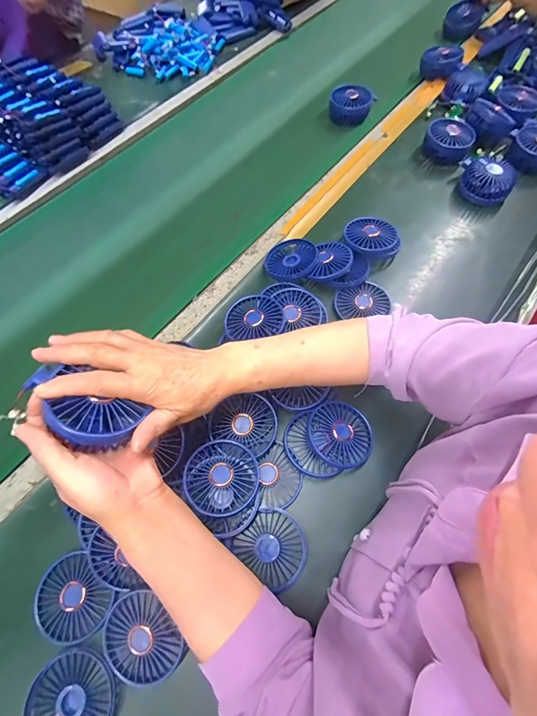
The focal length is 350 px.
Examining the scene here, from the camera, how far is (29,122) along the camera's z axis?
63.1 centimetres

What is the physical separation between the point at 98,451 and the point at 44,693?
0.27 meters

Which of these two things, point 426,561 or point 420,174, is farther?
point 420,174

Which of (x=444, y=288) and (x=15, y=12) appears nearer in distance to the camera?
(x=444, y=288)

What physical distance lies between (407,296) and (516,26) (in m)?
0.76

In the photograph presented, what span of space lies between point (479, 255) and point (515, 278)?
6.5 cm

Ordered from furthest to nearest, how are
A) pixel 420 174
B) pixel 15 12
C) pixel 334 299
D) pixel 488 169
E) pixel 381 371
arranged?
pixel 15 12 → pixel 420 174 → pixel 488 169 → pixel 334 299 → pixel 381 371

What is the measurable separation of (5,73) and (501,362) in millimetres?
996

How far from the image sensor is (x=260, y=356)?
36.4 centimetres

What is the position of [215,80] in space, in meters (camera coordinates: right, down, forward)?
(-0.121, -0.639, 0.816)

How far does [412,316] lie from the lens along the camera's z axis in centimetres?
40.5

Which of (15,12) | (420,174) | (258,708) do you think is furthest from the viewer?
(15,12)

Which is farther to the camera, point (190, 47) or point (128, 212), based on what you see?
point (190, 47)

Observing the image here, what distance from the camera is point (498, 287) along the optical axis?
0.56 meters

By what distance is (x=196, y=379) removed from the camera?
1.098ft

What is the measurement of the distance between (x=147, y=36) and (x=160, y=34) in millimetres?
37

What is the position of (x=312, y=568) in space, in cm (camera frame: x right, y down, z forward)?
(5.0, 24.1, 40.7)

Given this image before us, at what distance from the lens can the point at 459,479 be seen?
28.1 centimetres

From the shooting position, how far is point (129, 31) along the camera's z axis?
0.86 metres

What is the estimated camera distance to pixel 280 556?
1.343 feet

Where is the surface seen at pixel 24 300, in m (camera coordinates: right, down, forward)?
(-0.440, -0.103, 0.639)

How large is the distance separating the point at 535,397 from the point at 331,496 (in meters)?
0.29

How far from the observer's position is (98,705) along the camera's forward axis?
1.185ft
